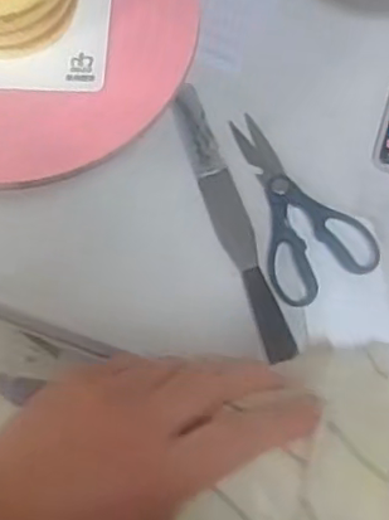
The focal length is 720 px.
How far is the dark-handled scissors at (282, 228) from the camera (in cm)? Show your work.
Edge pixels: (230, 123), (317, 292)
Physical size parallel to the image plane ≈ 17.5 cm
Size in pixels = √((317 − 230)² + (292 − 123)²) = 190 px
Depth = focal length × physical size ÷ size in pixels = 720 × 17.5 ÷ 190 = 66.3 cm
